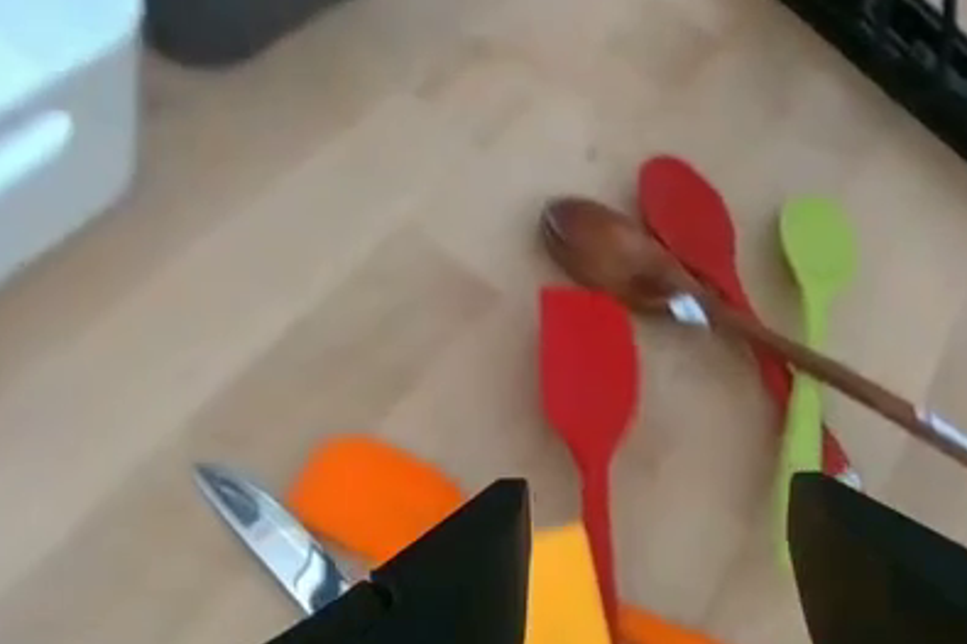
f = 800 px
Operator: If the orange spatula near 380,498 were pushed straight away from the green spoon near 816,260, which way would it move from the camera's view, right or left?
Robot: Left
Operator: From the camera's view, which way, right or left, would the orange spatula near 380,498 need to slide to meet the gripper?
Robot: Right
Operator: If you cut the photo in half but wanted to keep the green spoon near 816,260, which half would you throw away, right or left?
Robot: Left
